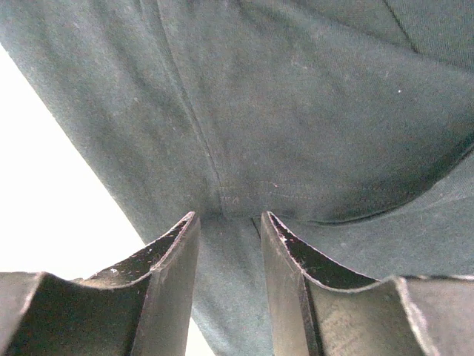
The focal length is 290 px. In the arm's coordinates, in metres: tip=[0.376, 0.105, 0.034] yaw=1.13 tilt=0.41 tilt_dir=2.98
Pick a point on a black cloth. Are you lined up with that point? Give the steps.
Black cloth: pixel (323, 114)
Spot straight below the gripper: (231, 211)
Offset right in the image: about 0.041 m
Offset up in the image: about 0.055 m
Image right, in the arm's axes = (cos(yaw), sin(yaw)) = (cos(1.13), sin(1.13)) = (0.427, 0.904)
Image up, in the arm's axes = (-sin(yaw), cos(yaw)) = (-0.904, 0.427)
Move = offset right * image right + offset up * image up = 0.041 * (0.427, 0.904) + 0.055 * (-0.904, 0.427) = (-0.032, 0.061) m
New position = tip + move = (0.376, 0.105) + (-0.032, 0.061) = (0.344, 0.166) m
Length of the move = sqrt((-0.032)^2 + 0.061^2) = 0.069 m
Lined up (within 0.02 m)? 0.069 >= 0.02, so no
